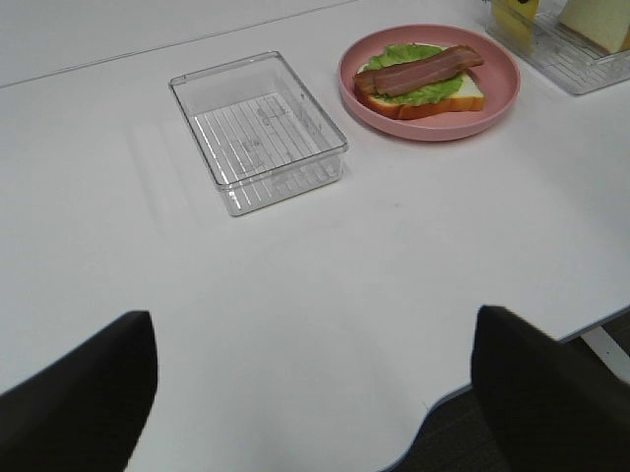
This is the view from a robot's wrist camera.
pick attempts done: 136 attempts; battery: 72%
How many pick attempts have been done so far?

So far, 136 pick attempts have been done.

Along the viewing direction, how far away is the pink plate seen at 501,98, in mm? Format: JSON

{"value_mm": 558}

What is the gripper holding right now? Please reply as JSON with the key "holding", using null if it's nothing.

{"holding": null}

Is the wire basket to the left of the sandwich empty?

Yes, that wire basket is empty.

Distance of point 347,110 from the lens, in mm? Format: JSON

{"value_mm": 579}

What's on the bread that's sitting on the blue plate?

The plate is pink; lettuce and bacon.

